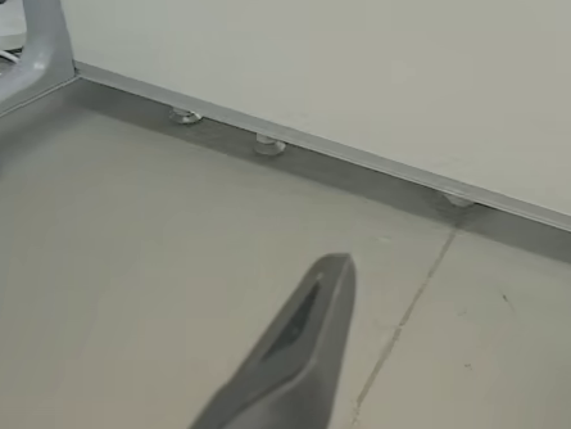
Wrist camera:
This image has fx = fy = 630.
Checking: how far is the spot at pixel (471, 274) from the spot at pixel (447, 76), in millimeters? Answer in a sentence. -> The straight-line distance between the spot at pixel (471, 274) and the spot at pixel (447, 76) is 218 millimeters.
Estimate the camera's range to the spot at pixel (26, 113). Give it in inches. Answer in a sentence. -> Relative to the camera, the spot at pixel (26, 113) sits at a depth of 34.2 inches.
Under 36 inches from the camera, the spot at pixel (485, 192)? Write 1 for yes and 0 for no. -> 1
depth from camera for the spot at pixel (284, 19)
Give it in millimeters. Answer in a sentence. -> From the viewpoint of this photo, the spot at pixel (284, 19) is 647 millimeters away.
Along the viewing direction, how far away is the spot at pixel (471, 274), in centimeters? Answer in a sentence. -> The spot at pixel (471, 274) appears at a camera distance of 67.1 centimeters.
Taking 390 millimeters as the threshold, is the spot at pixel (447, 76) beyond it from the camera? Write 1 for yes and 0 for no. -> 1
